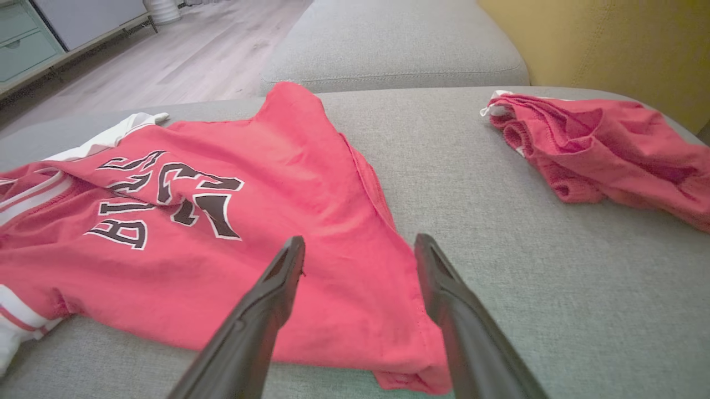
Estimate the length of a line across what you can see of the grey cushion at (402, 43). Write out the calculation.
True span ≈ 49.9 cm
Edge pixels: (278, 47), (508, 40)
Apparent span = √((508 − 278)² + (47 − 40)²) = 230 px
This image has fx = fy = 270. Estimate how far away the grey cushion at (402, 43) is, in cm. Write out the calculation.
Distance = focal length × true span / apparent span = 270 × 49.9 / 230 = 58.6 cm
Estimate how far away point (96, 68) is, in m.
1.847
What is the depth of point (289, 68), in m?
0.541
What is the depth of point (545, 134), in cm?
20.6
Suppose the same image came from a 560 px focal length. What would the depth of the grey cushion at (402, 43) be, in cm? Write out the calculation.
Distance = focal length × true span / apparent span = 560 × 49.9 / 230 = 121.5 cm
